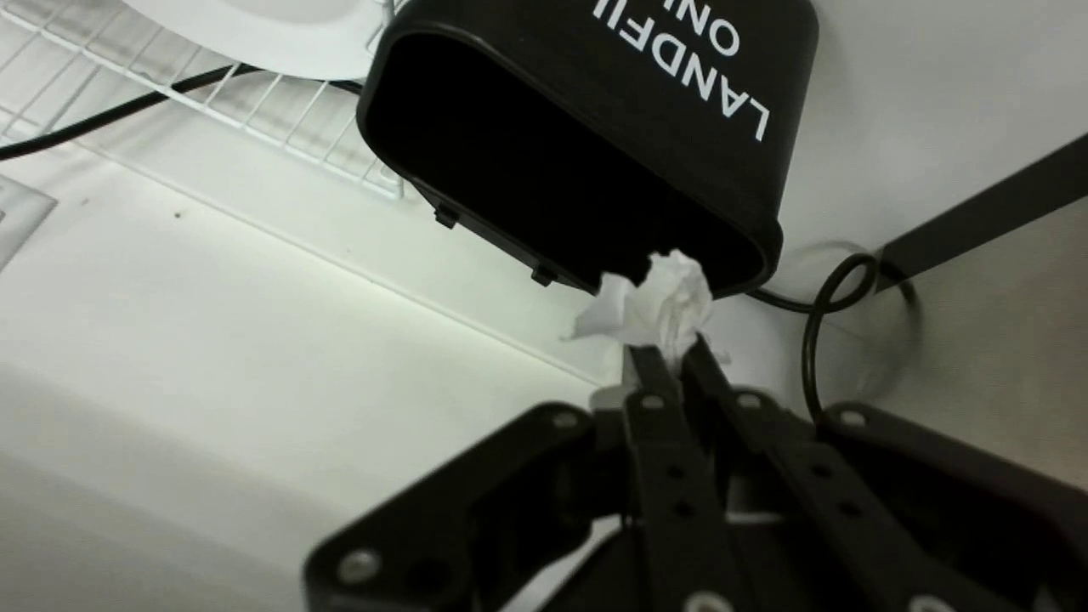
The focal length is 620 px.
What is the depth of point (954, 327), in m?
0.369
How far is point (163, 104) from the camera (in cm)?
52.3
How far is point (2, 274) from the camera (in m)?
0.473
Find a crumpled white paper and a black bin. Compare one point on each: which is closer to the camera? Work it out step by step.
Crumpled white paper: at (667, 297), depth ≈ 16.2 cm
Black bin: at (749, 52), depth ≈ 28.2 cm
Compare the depths: 16.2 < 28.2
Answer: crumpled white paper
